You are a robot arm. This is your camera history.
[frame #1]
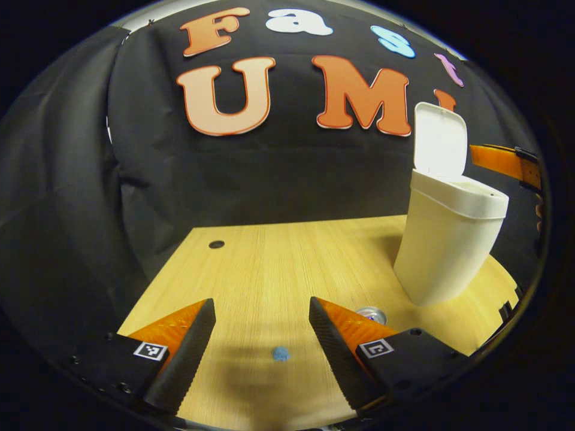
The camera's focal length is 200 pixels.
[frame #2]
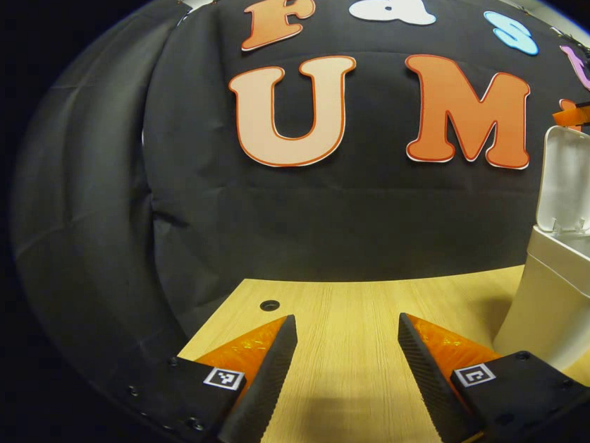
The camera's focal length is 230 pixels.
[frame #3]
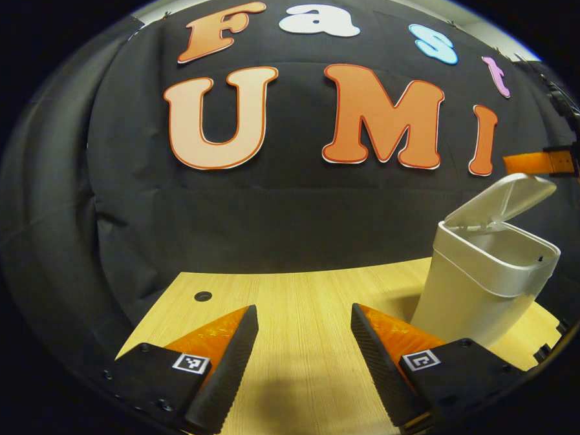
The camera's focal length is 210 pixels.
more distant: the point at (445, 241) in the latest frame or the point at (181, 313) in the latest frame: the point at (181, 313) in the latest frame
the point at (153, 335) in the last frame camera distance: 35.7 centimetres
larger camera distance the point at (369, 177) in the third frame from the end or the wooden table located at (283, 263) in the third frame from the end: the point at (369, 177) in the third frame from the end
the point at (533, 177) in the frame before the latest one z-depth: 34.3 centimetres
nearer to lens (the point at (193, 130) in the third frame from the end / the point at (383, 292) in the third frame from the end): the point at (383, 292) in the third frame from the end
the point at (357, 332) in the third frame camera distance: 12.0 centimetres
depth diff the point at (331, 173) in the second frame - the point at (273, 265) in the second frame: -14.1 centimetres
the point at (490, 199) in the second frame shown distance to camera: 41.8 centimetres
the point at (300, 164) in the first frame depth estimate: 54.7 centimetres
